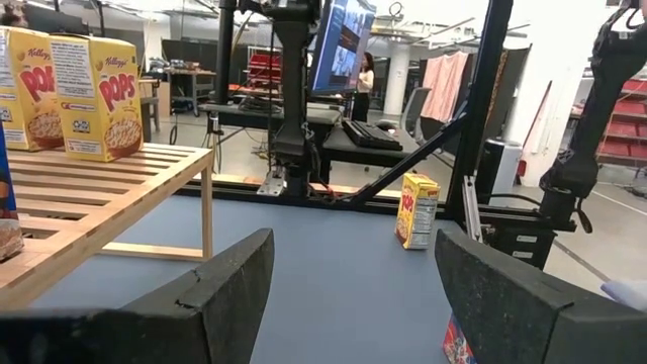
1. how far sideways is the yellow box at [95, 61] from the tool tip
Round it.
23 centimeters left
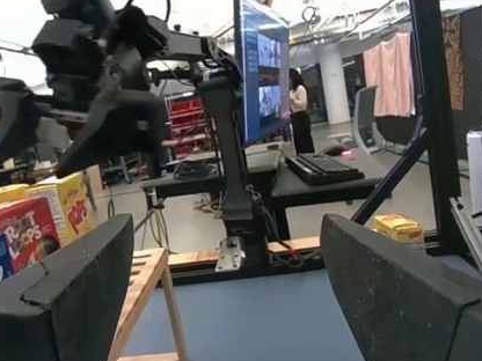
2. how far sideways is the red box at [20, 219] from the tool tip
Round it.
16 centimeters left
